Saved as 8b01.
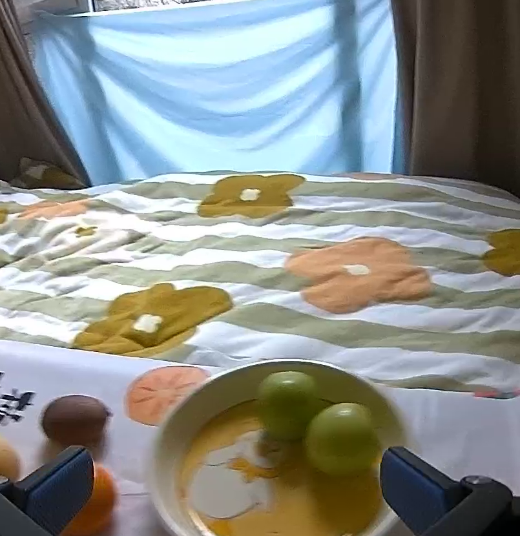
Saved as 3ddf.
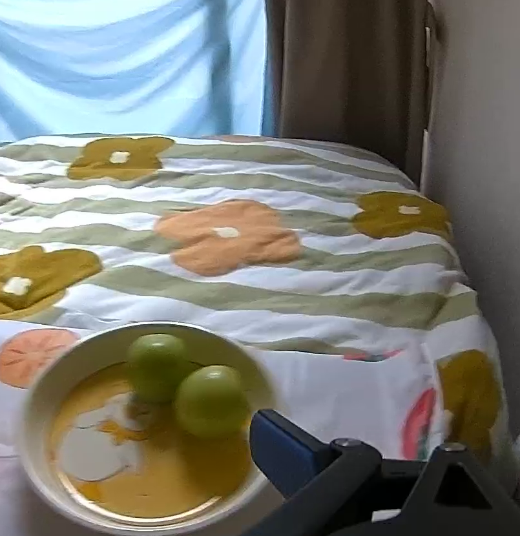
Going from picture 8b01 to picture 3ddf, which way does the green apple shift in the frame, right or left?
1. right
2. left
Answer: 2
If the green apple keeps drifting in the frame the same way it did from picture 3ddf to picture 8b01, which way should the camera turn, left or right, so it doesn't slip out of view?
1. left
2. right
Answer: 2
